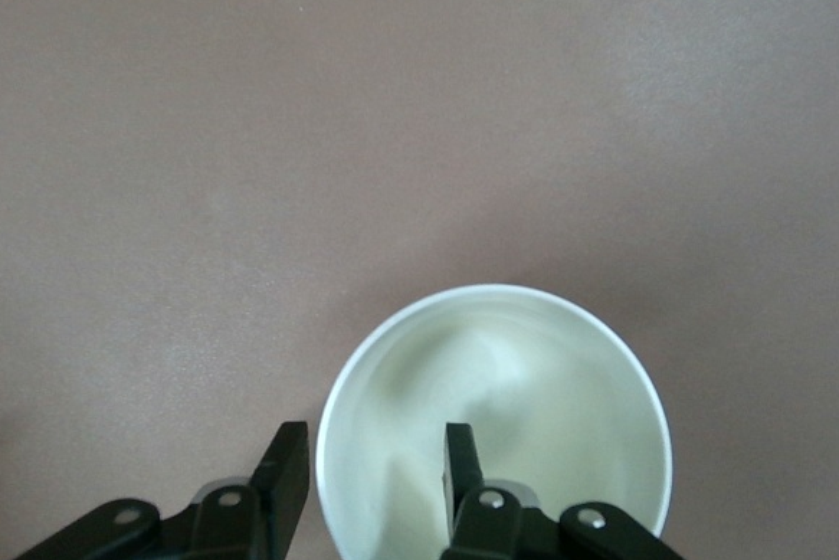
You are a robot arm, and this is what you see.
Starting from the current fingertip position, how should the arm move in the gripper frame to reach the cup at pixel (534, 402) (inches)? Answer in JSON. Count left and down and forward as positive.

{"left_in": -2.1, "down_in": -0.5, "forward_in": 1.0}

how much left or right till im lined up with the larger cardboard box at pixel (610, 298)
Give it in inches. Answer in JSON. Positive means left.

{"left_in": null}

